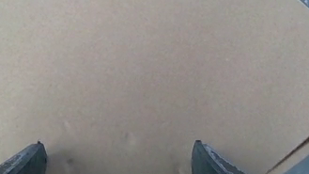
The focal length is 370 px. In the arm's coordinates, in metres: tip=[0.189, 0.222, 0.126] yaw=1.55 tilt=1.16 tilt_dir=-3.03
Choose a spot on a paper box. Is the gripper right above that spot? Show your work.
Paper box: at (109, 13)
Going straight down, the gripper lands at: (132, 156)
Gap right in the picture: about -0.014 m
Gap up in the picture: about 0.077 m
Picture right, in the arm's axes = (cos(yaw), sin(yaw)) = (cos(1.55), sin(1.55)) = (0.021, 1.000)
Picture up, in the arm's axes = (-sin(yaw), cos(yaw)) = (-1.000, 0.021)
Move = gap right * picture right + gap up * picture up = -0.014 * (0.021, 1.000) + 0.077 * (-1.000, 0.021) = (-0.077, -0.012) m
New position = tip + move = (0.189, 0.222) + (-0.077, -0.012) = (0.112, 0.210) m
Distance to move = sqrt((-0.077)^2 + (-0.012)^2) = 0.078 m
Lined up (within 0.02 m)? 0.078 >= 0.02, so no
